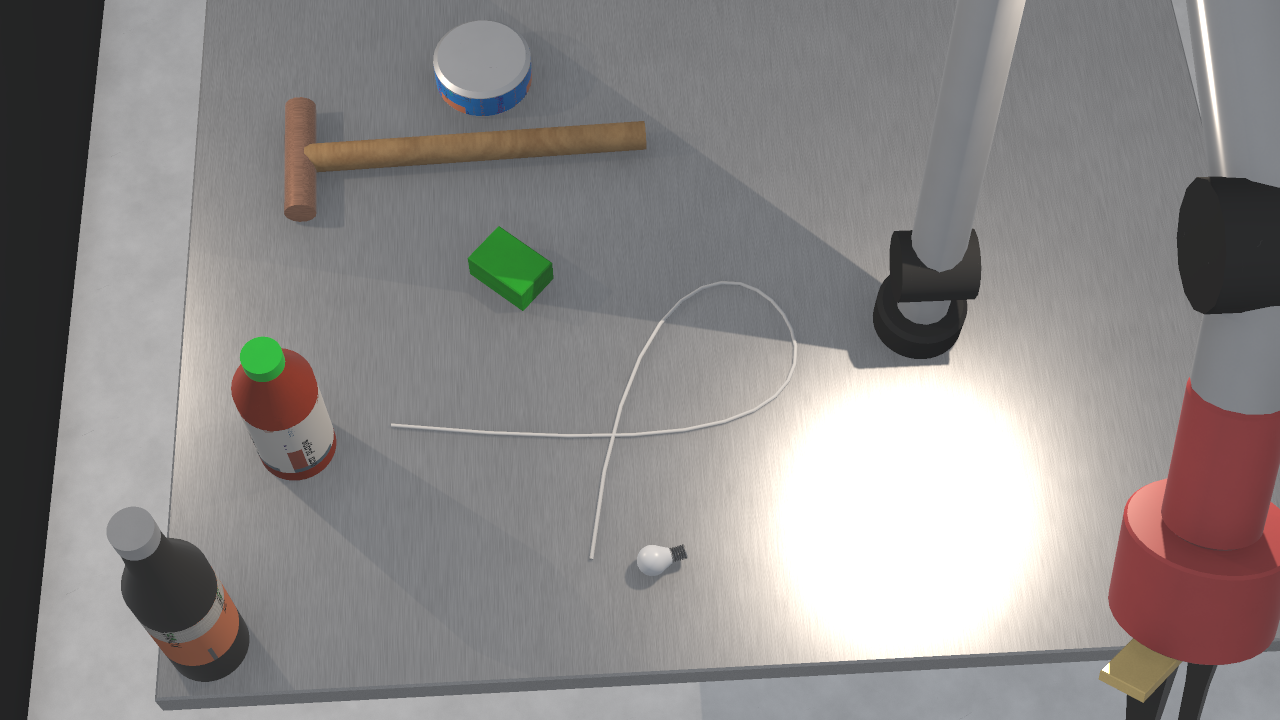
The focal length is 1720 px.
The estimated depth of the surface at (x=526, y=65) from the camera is 1.49 m.
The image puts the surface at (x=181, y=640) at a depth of 1.19 m.
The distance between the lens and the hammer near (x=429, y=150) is 1.46 m.
